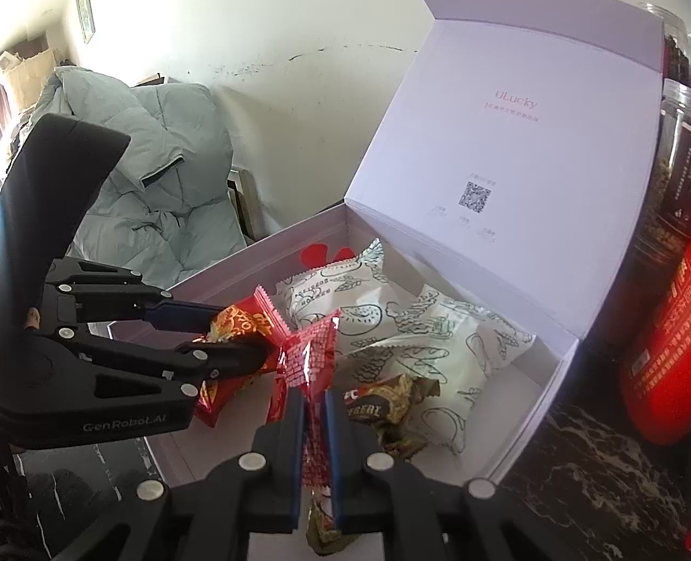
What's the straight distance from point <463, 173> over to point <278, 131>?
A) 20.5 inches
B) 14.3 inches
A
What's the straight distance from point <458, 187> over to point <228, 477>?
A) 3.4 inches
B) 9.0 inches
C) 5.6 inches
B
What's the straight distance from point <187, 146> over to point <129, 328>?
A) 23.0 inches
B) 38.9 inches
A
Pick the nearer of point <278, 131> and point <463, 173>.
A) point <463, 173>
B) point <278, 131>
A
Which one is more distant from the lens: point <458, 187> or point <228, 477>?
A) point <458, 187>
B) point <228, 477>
A
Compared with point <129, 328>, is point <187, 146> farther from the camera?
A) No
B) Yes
B
